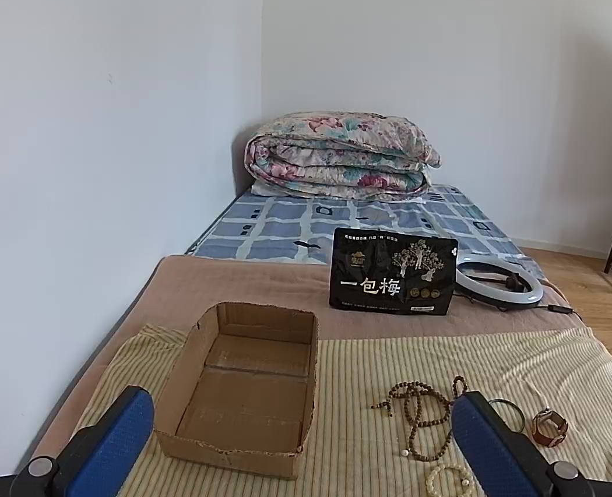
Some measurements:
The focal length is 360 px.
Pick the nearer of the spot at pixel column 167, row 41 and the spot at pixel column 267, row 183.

The spot at pixel column 167, row 41.

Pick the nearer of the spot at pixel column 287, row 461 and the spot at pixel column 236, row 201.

The spot at pixel column 287, row 461.

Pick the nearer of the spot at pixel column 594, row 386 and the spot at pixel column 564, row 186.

The spot at pixel column 594, row 386.

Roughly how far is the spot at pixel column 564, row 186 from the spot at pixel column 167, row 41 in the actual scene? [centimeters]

210 centimeters.

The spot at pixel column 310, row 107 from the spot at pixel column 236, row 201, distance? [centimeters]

70 centimeters.

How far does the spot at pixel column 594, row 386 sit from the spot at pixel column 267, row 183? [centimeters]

123 centimeters.

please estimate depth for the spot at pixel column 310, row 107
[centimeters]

171 centimeters.

